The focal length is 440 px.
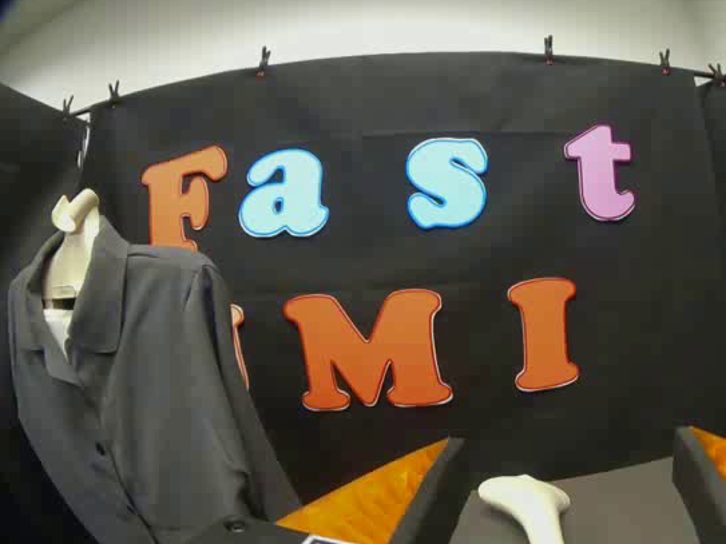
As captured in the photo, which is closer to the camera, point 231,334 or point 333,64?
point 231,334

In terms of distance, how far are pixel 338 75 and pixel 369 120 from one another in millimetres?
194

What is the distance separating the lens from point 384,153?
1.060m

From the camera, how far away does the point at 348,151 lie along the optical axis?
1.067 m

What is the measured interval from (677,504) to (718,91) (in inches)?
57.02

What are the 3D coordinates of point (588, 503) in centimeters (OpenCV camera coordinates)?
(24.0, 33.7, 42.0)

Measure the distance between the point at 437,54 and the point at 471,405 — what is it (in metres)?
1.073

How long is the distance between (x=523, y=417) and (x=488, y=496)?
58.7 centimetres

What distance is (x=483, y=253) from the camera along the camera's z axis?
3.363ft

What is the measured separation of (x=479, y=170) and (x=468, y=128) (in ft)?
0.445

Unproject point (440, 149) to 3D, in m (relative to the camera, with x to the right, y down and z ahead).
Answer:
(0.178, -0.351, 1.053)

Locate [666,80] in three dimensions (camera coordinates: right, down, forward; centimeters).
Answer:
(91.1, -74.8, 104.5)

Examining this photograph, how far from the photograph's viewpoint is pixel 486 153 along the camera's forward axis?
41.25 inches

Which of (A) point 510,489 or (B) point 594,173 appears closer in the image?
(A) point 510,489

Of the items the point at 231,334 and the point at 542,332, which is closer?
the point at 231,334

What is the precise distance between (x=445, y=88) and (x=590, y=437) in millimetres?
1144

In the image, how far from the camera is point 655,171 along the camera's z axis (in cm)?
101.5

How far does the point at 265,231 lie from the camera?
106.3 cm

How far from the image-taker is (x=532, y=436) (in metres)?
0.979

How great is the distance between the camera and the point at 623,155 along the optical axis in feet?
3.355

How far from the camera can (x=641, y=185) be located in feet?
3.334
